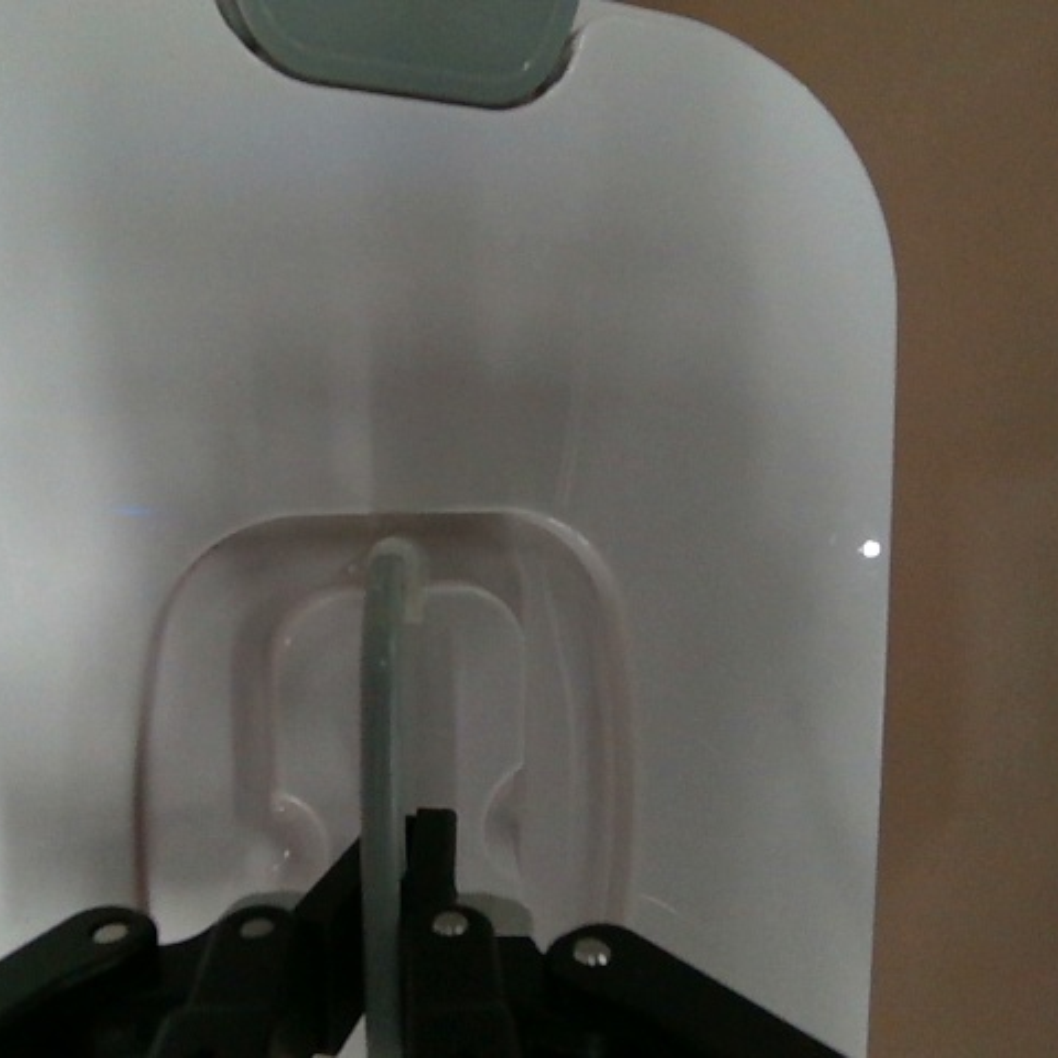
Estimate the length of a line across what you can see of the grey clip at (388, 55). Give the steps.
Physical size ≈ 7.8 cm
Edges: (256, 55), (571, 55)
Apparent size = 571 - 256 = 315 px
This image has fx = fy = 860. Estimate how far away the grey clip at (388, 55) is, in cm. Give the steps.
Distance = focal length · physical size / apparent size = 860 · 7.8 / 315 = 21.3 cm
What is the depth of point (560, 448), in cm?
22.2
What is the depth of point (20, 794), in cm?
18.5
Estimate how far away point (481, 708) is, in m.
0.224
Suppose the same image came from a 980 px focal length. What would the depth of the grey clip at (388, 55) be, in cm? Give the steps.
Distance = focal length · physical size / apparent size = 980 · 7.8 / 315 = 24.3 cm
